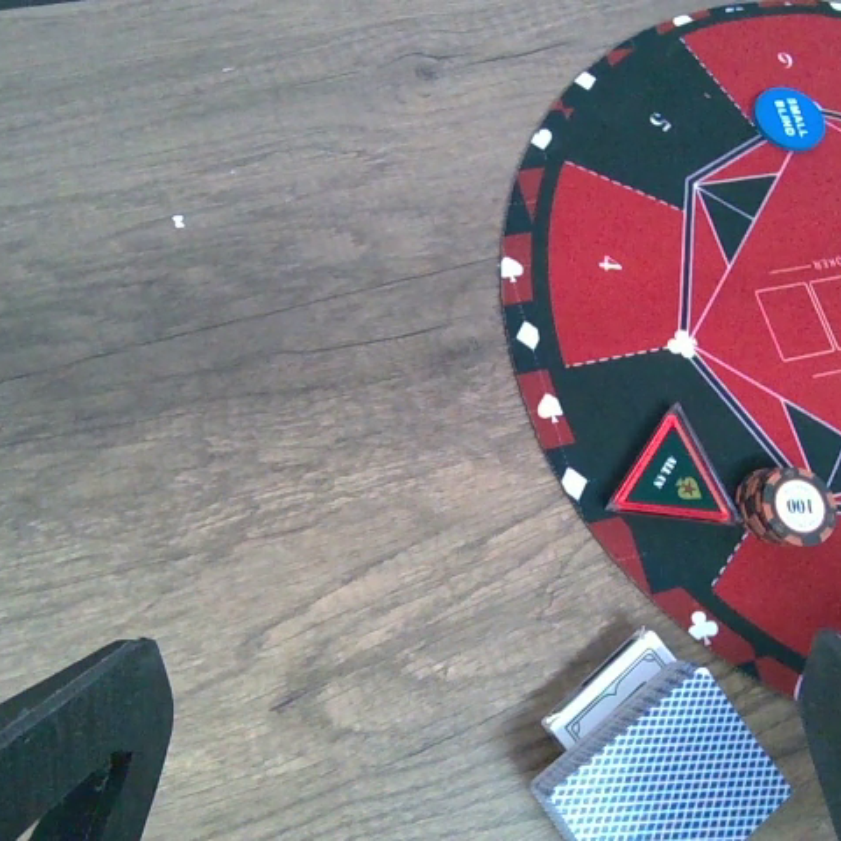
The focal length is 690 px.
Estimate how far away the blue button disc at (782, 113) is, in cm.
45.7
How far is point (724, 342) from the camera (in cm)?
39.0
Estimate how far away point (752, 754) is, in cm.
28.6
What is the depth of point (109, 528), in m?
0.317
